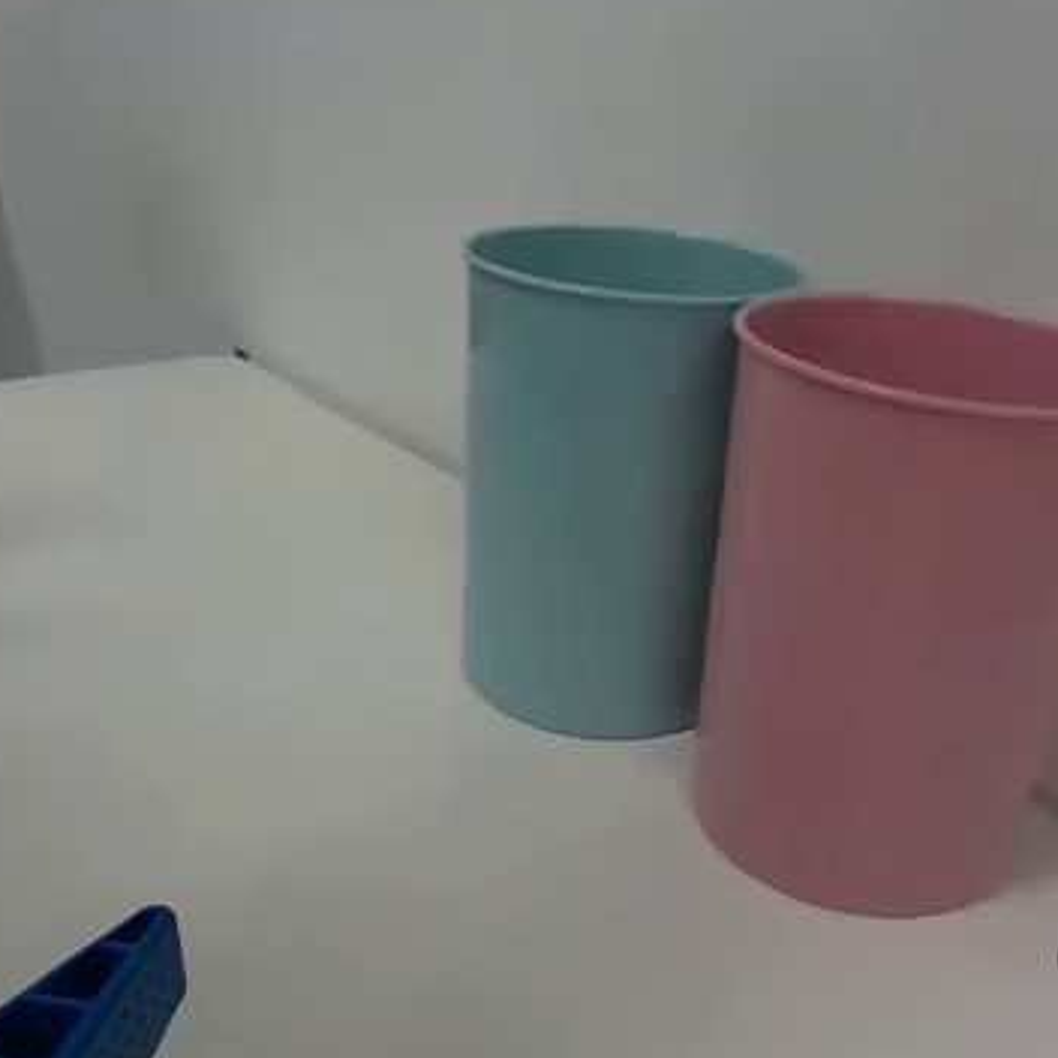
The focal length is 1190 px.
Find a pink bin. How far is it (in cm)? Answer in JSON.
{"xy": [912, 557], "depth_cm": 41.4}
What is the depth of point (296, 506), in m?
0.807
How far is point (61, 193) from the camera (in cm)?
135.6
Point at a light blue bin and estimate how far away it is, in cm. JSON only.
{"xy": [596, 395], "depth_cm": 50.6}
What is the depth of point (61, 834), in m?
0.488
